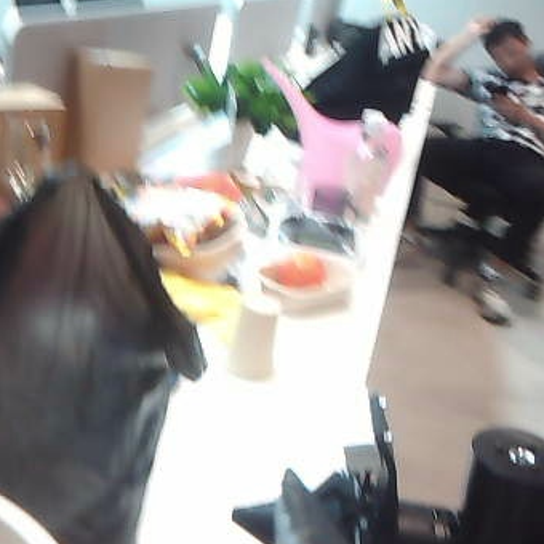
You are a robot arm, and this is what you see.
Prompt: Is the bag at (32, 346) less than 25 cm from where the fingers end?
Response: no

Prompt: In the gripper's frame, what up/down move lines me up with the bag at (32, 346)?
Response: 23.7 cm down

